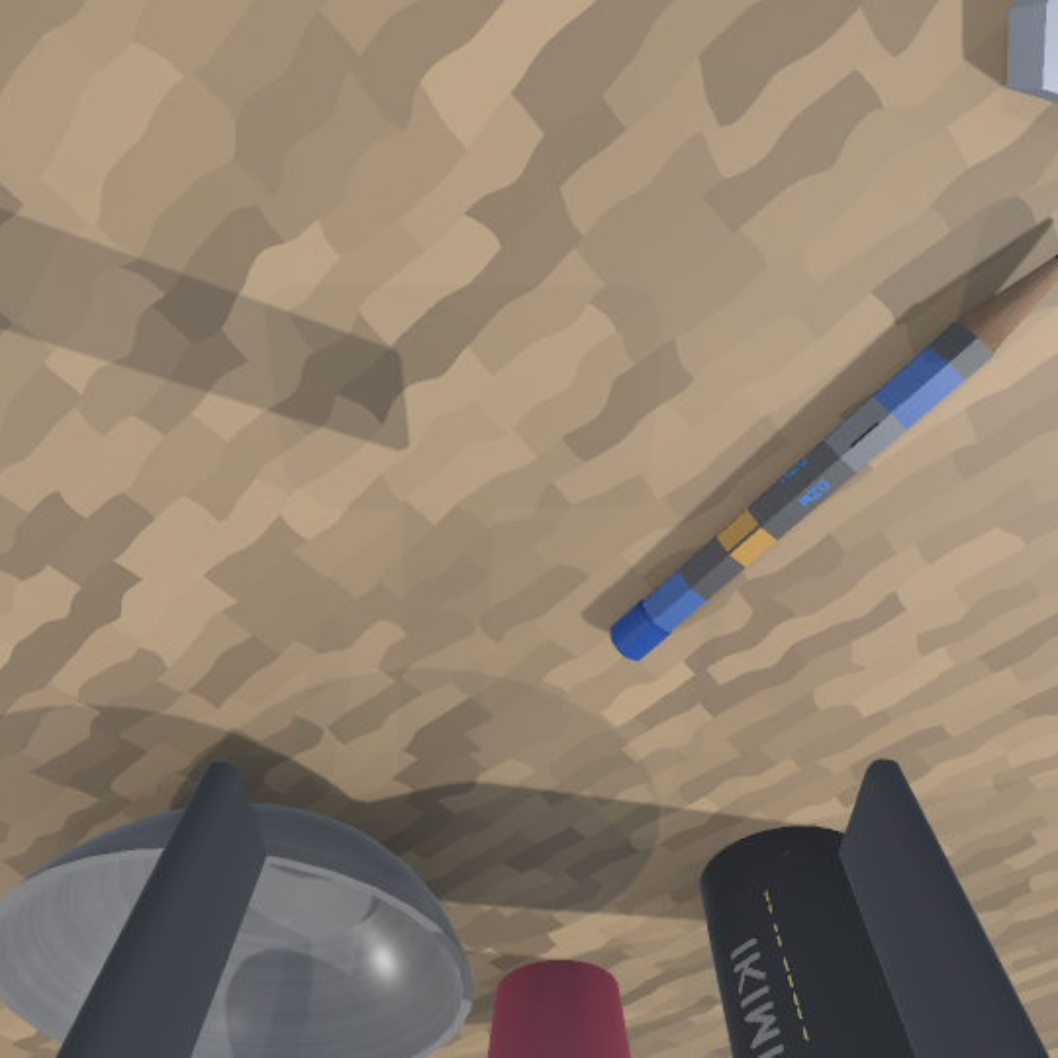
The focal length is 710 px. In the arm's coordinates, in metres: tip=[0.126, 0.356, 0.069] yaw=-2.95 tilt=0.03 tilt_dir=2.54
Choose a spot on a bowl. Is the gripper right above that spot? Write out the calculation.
Bowl: at (287, 953)
Spot straight below the gripper: (548, 511)
Error right in the image ≈ -0.090 m
Error up in the image ≈ -0.169 m
Image right, in the arm's axes = (cos(yaw), sin(yaw)) = (cos(-2.95), sin(-2.95)) = (-0.982, -0.190)
Image up, in the arm's axes = (-sin(yaw), cos(yaw)) = (0.190, -0.982)
Move = error right × image right + error up × image up = -0.090 × (-0.982, -0.190) + (-0.169) × (0.190, -0.982) = (0.056, 0.183) m
New position = tip + move = (0.126, 0.356) + (0.056, 0.183) = (0.182, 0.539) m
Distance to move = √(0.056² + 0.183²) = 0.191 m
Lined up (within 0.02 m)? 0.191 ≥ 0.02, so no
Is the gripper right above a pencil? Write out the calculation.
Pencil: at (837, 457)
Spot straight below the gripper: (548, 511)
Error right in the image ≈ 0.058 m
Error up in the image ≈ 0.018 m
Image right, in the arm's axes = (cos(yaw), sin(yaw)) = (cos(-2.95), sin(-2.95)) = (-0.982, -0.190)
Image up, in the arm's axes = (-sin(yaw), cos(yaw)) = (0.190, -0.982)
Move = error right × image right + error up × image up = 0.058 × (-0.982, -0.190) + 0.018 × (0.190, -0.982) = (-0.054, -0.029) m
New position = tip + move = (0.126, 0.356) + (-0.054, -0.029) = (0.072, 0.327) m
Distance to move = √((-0.054)² + (-0.029)²) = 0.061 m
Lined up (within 0.02 m)? 0.061 ≥ 0.02, so no
